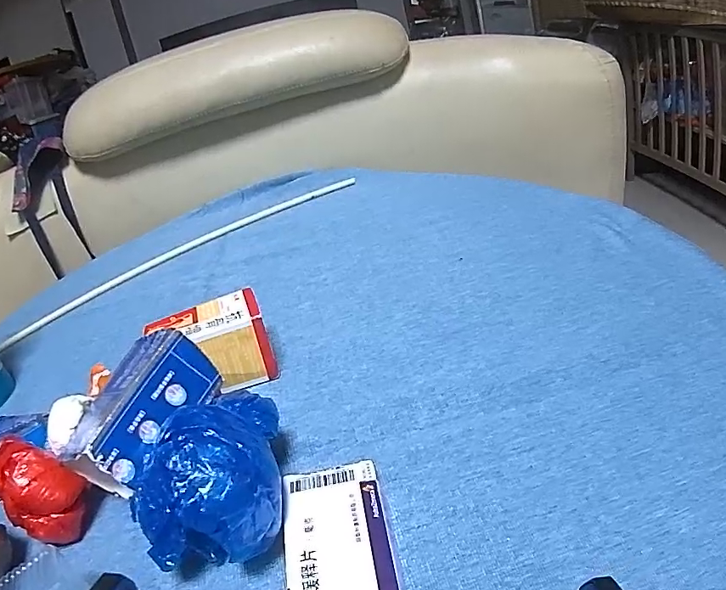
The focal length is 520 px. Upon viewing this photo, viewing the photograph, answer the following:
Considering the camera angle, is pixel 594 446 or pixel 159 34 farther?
pixel 159 34

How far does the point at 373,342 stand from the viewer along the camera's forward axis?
0.36 m

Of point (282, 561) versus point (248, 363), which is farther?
point (248, 363)

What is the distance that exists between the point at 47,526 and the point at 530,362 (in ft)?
0.98

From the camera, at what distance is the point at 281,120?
0.73m

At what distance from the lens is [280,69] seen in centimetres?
67.1

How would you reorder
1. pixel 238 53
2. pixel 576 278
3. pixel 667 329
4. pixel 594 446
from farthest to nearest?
pixel 238 53, pixel 576 278, pixel 667 329, pixel 594 446

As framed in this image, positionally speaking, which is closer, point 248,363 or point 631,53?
point 248,363

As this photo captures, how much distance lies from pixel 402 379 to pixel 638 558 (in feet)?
0.57

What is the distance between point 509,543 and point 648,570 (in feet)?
0.21

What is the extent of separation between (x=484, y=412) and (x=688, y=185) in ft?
8.17

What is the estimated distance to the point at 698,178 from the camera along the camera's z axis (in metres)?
1.86

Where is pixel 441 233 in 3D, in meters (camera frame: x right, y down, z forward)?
(0.076, -0.061, 0.504)

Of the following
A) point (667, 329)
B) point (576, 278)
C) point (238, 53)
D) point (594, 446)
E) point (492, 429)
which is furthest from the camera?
point (238, 53)

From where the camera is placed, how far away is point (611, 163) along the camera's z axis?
0.81 meters

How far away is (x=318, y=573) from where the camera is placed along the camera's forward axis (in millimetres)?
186

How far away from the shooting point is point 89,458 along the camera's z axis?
0.23 m

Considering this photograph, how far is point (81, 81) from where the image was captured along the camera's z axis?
3627mm

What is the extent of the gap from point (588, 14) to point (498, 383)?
3.88m

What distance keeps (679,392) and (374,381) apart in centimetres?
18.6

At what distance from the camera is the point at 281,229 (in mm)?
595

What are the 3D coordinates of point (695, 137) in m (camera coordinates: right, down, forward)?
(1.375, -0.756, 1.831)

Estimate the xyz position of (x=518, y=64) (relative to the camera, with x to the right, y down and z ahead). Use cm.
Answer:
(23.1, -36.6, 72.4)
